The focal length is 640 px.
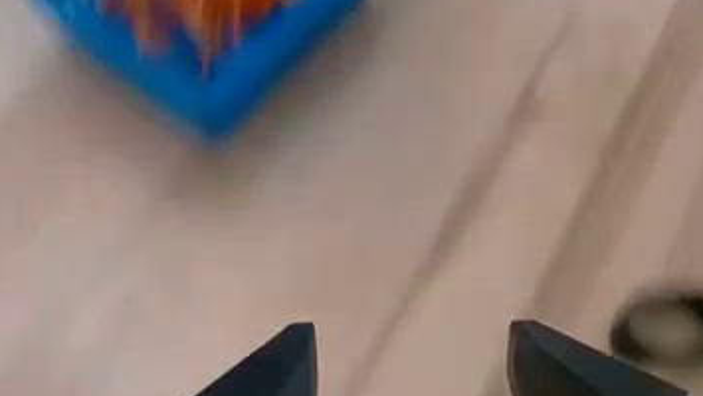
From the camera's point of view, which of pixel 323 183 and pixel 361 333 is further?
pixel 323 183

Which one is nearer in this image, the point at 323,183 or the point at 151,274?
the point at 151,274

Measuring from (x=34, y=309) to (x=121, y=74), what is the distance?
105 millimetres

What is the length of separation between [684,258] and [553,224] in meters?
0.065

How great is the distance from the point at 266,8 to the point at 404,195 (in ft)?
0.352

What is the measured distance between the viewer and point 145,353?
0.786 feet

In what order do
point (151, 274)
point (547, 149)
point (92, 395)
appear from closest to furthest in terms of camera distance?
point (92, 395) → point (151, 274) → point (547, 149)

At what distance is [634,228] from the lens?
0.300m

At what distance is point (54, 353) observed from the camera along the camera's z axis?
0.768 ft

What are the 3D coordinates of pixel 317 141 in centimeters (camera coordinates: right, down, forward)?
(-1.5, -2.5, 29.3)

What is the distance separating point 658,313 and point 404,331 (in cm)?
11.8

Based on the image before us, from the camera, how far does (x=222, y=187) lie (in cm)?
27.5

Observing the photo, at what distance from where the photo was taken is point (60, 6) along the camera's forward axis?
0.797ft

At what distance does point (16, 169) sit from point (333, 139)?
5.28 inches

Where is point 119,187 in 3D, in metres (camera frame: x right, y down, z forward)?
(-0.096, -0.004, 0.267)

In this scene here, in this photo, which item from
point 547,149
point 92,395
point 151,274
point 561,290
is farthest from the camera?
point 547,149

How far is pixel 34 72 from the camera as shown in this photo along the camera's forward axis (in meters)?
0.285

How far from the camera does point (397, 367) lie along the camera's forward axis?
0.253 metres

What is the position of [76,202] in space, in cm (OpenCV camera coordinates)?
(-11.2, 0.2, 26.2)

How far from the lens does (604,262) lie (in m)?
0.290

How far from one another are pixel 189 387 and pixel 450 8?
9.01 inches

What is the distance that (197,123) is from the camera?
26.5 cm

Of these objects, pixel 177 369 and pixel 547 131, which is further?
pixel 547 131
